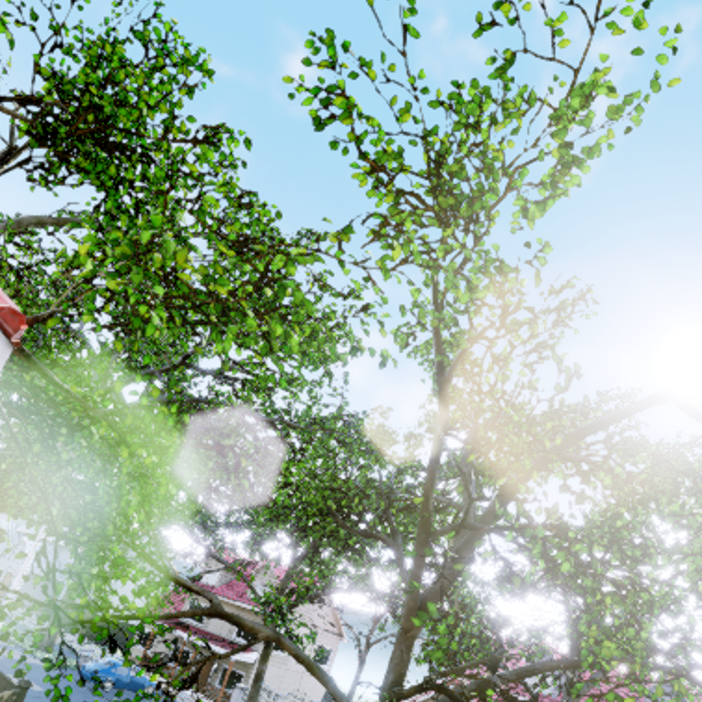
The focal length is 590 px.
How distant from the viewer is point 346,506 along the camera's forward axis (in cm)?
1300

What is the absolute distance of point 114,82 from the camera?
9191 mm

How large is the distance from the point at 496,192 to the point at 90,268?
14.4 ft

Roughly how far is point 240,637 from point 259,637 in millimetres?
29579

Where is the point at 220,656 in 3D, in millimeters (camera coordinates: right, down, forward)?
(-2112, 4945, 8853)

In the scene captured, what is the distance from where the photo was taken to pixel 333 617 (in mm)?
39559

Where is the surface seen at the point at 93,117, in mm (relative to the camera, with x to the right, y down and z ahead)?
(-3918, -3418, 9506)

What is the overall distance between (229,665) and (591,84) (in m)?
34.6

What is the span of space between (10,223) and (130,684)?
2770 centimetres

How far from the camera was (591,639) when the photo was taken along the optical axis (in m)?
9.40

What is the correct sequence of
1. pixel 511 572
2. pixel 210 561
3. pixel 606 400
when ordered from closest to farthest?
pixel 511 572
pixel 606 400
pixel 210 561

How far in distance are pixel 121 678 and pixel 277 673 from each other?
1011 cm

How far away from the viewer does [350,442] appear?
2070 cm

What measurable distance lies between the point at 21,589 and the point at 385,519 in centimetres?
4769

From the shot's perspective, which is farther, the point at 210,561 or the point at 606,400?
the point at 210,561

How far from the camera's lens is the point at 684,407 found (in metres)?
8.86

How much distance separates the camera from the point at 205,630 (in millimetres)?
36739

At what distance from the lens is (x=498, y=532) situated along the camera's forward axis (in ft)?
33.2

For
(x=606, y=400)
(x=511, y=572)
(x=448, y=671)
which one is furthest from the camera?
(x=448, y=671)

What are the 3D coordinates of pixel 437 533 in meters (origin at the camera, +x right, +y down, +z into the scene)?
(1.58, 3.44, 10.64)

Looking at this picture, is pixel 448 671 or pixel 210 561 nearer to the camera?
pixel 448 671

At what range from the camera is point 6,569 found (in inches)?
1972
